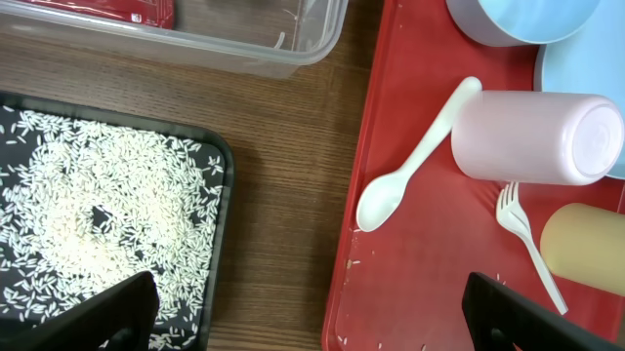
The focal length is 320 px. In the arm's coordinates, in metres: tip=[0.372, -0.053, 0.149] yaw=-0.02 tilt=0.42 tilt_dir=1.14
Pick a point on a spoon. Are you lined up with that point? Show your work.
Spoon: at (383, 194)
Going straight down, the gripper lands at: (275, 204)
Error right in the picture ≈ 0.088 m
Error up in the picture ≈ 0.008 m
Picture right, in the arm's axes = (cos(yaw), sin(yaw)) = (cos(-0.02), sin(-0.02)) = (1.000, -0.020)
Picture up, in the arm's axes = (-sin(yaw), cos(yaw)) = (0.020, 1.000)
Move = error right * picture right + error up * picture up = 0.088 * (1.000, -0.020) + 0.008 * (0.020, 1.000) = (0.088, 0.006) m
Goal = tip + move = (0.372, -0.053) + (0.088, 0.006) = (0.460, -0.047) m
Distance to move = sqrt(0.088^2 + 0.006^2) = 0.088 m
Lined up (within 0.02 m)? 0.088 >= 0.02, so no
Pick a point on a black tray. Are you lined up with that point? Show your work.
Black tray: at (18, 101)
Going straight down, the gripper lands at: (275, 204)
Error right in the picture ≈ -0.174 m
Error up in the picture ≈ 0.074 m
Picture right, in the arm's axes = (cos(yaw), sin(yaw)) = (cos(-0.02), sin(-0.02)) = (1.000, -0.020)
Picture up, in the arm's axes = (-sin(yaw), cos(yaw)) = (0.020, 1.000)
Move = error right * picture right + error up * picture up = -0.174 * (1.000, -0.020) + 0.074 * (0.020, 1.000) = (-0.173, 0.077) m
Goal = tip + move = (0.372, -0.053) + (-0.173, 0.077) = (0.199, 0.024) m
Distance to move = sqrt((-0.173)^2 + 0.077^2) = 0.189 m
Lined up (within 0.02 m)? 0.189 >= 0.02, so no
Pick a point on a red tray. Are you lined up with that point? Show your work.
Red tray: at (441, 240)
Going straight down, the gripper lands at: (275, 204)
Error right in the picture ≈ 0.148 m
Error up in the picture ≈ -0.035 m
Picture right, in the arm's axes = (cos(yaw), sin(yaw)) = (cos(-0.02), sin(-0.02)) = (1.000, -0.020)
Picture up, in the arm's axes = (-sin(yaw), cos(yaw)) = (0.020, 1.000)
Move = error right * picture right + error up * picture up = 0.148 * (1.000, -0.020) + (-0.035) * (0.020, 1.000) = (0.147, -0.038) m
Goal = tip + move = (0.372, -0.053) + (0.147, -0.038) = (0.519, -0.091) m
Distance to move = sqrt(0.147^2 + (-0.038)^2) = 0.152 m
Lined up (within 0.02 m)? 0.152 >= 0.02, so no
